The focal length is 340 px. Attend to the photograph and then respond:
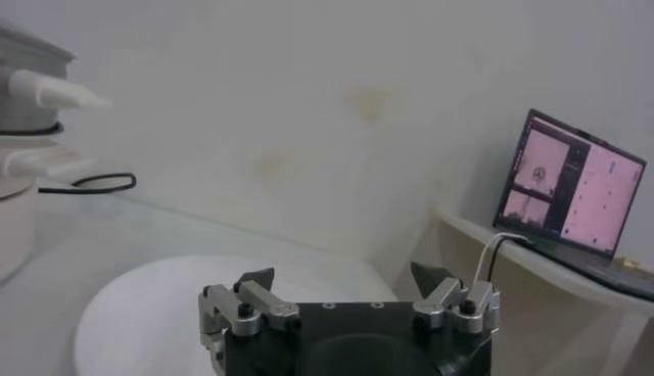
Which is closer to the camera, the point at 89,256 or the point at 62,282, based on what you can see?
the point at 62,282

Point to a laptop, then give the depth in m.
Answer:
(571, 183), 0.734 m

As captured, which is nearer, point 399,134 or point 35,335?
point 35,335

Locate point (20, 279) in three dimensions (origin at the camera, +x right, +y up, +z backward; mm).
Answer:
(-305, -84, -329)

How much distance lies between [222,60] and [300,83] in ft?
0.502

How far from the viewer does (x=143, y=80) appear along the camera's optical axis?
61.6 cm

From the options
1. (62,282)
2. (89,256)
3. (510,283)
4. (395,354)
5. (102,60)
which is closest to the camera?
(395,354)

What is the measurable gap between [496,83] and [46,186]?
2.940 ft

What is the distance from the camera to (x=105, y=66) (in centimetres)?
60.0

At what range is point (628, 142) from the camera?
2.758ft

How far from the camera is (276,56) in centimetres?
64.9

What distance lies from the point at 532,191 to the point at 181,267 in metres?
0.688

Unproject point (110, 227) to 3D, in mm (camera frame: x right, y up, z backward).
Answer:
(-326, -49, -498)

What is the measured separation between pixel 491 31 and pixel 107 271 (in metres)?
0.823

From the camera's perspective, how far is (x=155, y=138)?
2.074 ft

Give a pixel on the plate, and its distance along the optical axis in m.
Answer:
(143, 306), 0.335 m

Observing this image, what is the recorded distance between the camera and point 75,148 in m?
0.606

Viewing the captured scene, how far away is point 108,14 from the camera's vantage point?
58.8 cm

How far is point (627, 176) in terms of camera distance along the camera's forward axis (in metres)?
0.774
